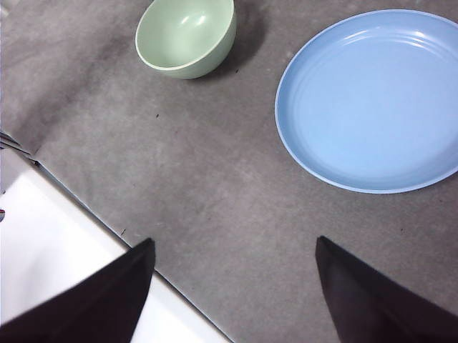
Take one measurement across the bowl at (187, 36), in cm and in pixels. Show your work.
True size: about 13.6 cm
Edges: (134, 39), (234, 39)
Size in the image = 234 - 134 = 100 px
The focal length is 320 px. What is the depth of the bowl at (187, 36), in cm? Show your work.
Depth = focal length * true size / size in the image = 320 * 13.6 / 100 = 43.5 cm
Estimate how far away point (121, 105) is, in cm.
46.9
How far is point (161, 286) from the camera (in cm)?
35.5
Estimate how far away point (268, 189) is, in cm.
34.9
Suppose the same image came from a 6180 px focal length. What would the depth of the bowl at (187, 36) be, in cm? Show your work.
Depth = focal length * true size / size in the image = 6180 * 13.6 / 100 = 840.5 cm
